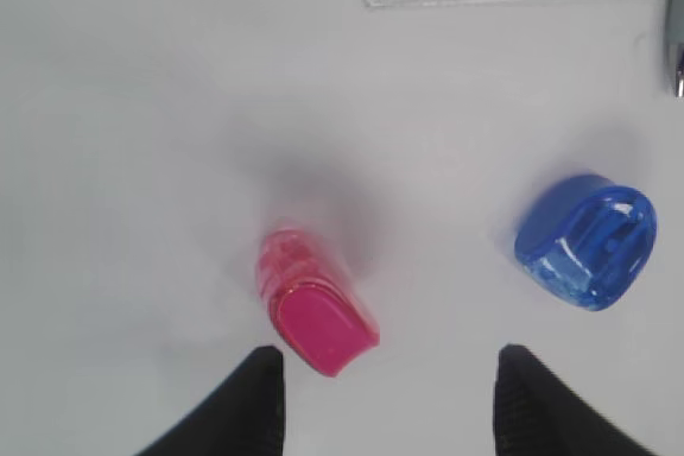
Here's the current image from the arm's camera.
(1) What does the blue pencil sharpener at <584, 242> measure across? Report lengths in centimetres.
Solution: 3.9 cm
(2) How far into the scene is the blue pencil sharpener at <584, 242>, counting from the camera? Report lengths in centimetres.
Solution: 17.8 cm
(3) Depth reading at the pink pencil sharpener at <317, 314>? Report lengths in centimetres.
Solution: 14.3 cm
